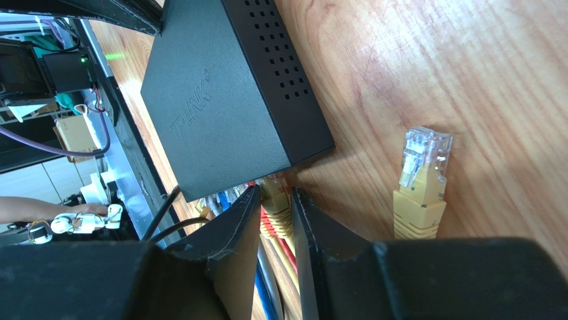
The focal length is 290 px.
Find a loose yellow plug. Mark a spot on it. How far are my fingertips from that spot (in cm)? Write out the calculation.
Where the fingertips would meet: pixel (279, 192), depth ≈ 14.9 cm
Loose yellow plug: pixel (420, 179), depth ≈ 8.4 cm
Forward = object depth − fingertip depth = 8.4 − 14.9 = -6.5 cm
Right of the fingertips ≈ 4.2 cm
Down from the fingertips ≈ -1.1 cm
Straight-line distance = √(forward² + right² + down²) = √((-6.5)² + 4.2² + (-1.1)²) = 7.8 cm
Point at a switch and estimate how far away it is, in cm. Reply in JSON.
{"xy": [226, 100], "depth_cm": 12.7}
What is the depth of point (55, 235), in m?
0.855
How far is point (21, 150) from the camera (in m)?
3.738
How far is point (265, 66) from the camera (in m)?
0.110
